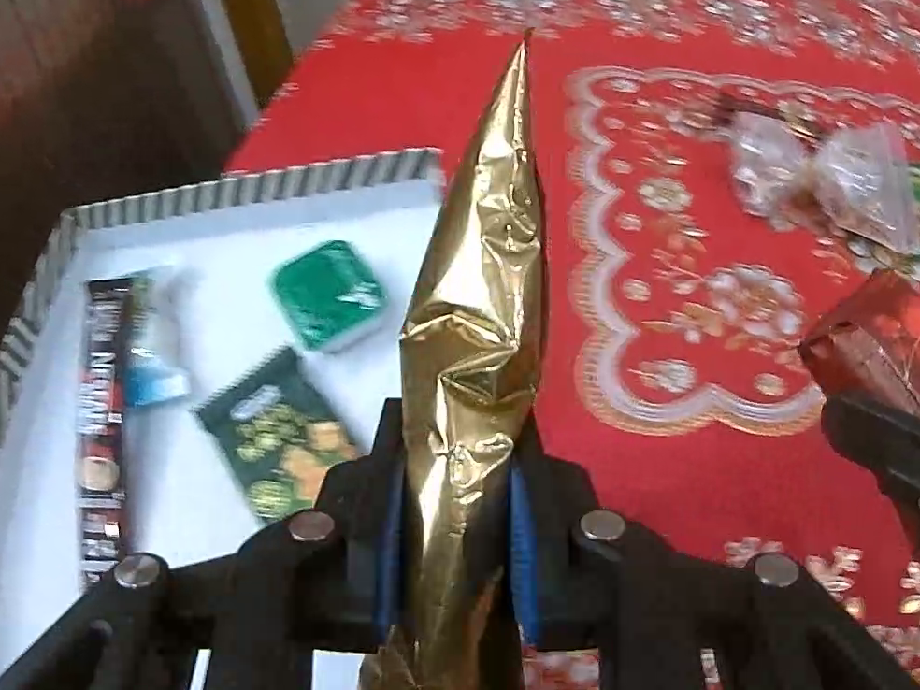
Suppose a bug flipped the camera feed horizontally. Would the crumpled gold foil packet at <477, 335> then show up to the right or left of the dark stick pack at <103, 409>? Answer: left
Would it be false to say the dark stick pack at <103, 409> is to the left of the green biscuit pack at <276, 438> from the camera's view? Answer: no
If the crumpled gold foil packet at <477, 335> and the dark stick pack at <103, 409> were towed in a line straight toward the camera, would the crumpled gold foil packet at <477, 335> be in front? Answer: yes
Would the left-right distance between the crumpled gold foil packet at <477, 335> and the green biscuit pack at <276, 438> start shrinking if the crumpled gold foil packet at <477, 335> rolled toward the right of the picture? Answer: no
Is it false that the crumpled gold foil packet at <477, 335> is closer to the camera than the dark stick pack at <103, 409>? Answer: no
